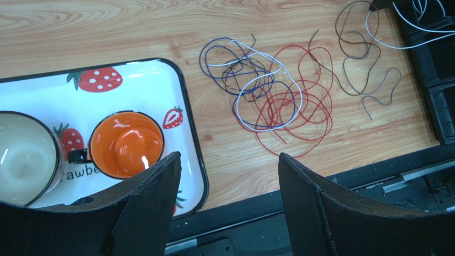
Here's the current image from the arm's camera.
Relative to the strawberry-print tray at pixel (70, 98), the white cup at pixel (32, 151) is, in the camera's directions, 3 cm left, 8 cm down and 3 cm back.
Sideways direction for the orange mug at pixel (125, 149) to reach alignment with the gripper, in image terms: right.
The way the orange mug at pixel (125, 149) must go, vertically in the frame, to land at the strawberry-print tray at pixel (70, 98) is up.
